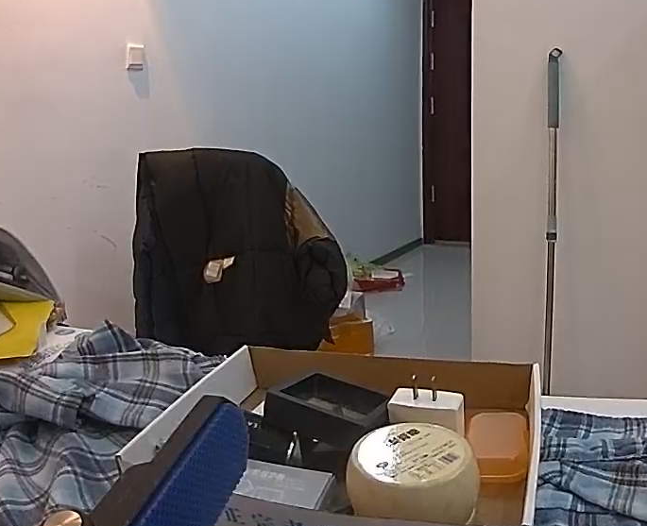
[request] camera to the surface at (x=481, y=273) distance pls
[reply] 69in or so.
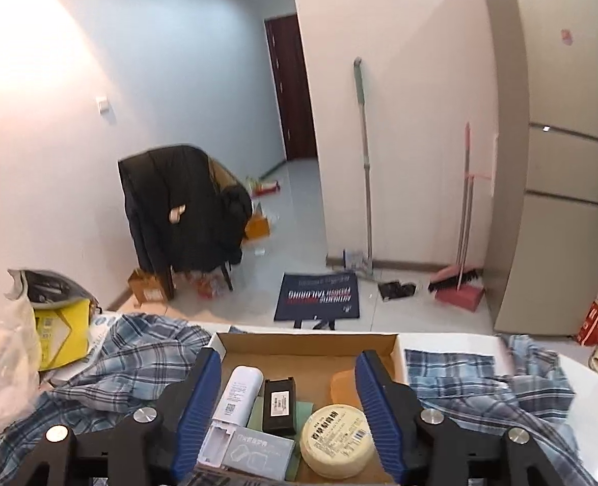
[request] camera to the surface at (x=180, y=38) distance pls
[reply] 85in or so.
